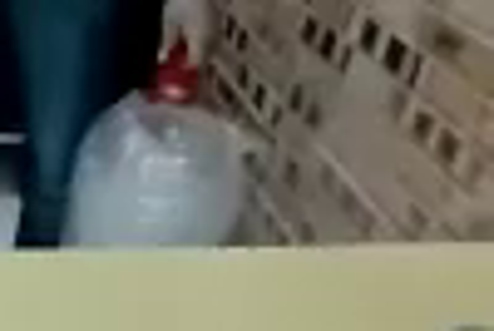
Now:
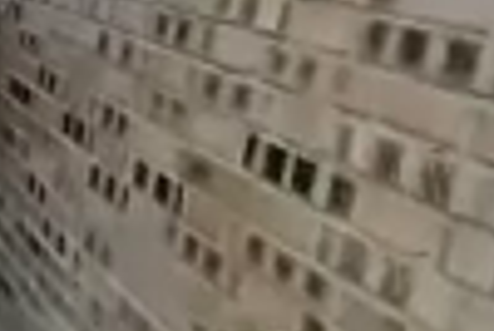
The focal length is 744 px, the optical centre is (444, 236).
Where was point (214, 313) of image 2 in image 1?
[443, 204]
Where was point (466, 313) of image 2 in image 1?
out of view
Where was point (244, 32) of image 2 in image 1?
out of view
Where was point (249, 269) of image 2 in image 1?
out of view
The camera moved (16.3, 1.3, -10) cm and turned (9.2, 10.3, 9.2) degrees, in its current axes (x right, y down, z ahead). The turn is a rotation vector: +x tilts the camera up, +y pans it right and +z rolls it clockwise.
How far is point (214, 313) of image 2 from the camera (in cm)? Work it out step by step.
Same point in image 1: (443, 204)
Lens distortion: too large to triangulate
Depth ≈ 104.7 cm
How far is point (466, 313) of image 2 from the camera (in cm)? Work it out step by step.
Same point in image 1: out of view, so can't triangulate
Depth ≈ 73.4 cm
